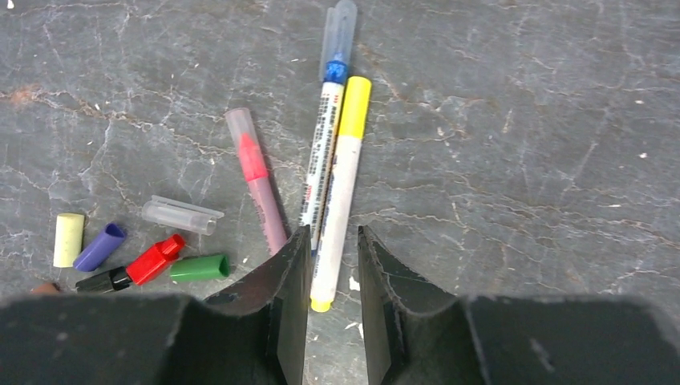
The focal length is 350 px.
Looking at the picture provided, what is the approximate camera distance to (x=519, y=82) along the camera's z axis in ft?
0.569

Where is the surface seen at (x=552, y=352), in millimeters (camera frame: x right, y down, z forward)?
(19, 14, 31)

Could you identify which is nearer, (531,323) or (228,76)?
(531,323)

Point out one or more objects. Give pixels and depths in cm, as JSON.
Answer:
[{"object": "blue pen", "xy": [325, 144], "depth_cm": 17.7}, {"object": "pink pen", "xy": [259, 180], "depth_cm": 18.2}, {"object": "yellow pen", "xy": [340, 184], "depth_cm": 17.7}]

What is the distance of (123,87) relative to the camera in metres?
0.201

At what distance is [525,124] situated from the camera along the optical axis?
0.174 m

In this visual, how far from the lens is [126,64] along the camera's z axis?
0.200m

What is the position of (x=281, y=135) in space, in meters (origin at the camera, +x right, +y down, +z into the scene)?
(-0.031, -0.032, 0.190)

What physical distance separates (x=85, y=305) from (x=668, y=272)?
0.230 metres

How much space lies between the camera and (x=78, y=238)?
7.98 inches

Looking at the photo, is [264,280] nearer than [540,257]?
Yes

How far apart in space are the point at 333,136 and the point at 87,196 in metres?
0.154

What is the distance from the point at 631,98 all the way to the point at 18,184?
0.346m

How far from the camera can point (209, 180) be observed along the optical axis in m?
0.196

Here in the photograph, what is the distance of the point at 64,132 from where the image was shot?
0.679ft

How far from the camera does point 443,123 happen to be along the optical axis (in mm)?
179

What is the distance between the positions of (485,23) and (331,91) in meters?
0.085

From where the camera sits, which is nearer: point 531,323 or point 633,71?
point 531,323
